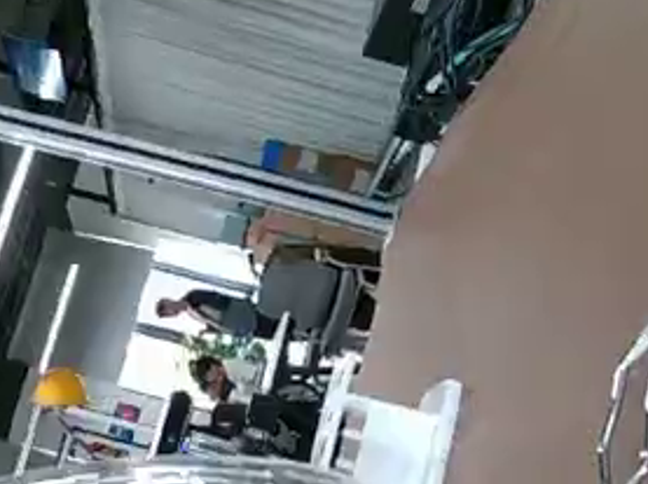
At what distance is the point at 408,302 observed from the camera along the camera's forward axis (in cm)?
105.0

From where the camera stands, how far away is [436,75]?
1084 mm

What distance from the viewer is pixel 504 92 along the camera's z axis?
89.4cm

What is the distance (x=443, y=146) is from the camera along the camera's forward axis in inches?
44.41

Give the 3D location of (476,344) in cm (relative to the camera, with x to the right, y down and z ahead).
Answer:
(12.0, 8.3, 73.1)

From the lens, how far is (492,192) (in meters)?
0.83

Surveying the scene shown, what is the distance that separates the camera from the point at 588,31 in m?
0.69

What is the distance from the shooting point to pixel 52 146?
4.268 ft

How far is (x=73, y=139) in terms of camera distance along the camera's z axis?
1292 millimetres

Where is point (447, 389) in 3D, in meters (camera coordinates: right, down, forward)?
(0.100, 0.121, 0.742)

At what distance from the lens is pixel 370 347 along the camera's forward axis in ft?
3.97

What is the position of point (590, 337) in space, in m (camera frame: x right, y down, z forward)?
(0.145, 0.054, 0.509)
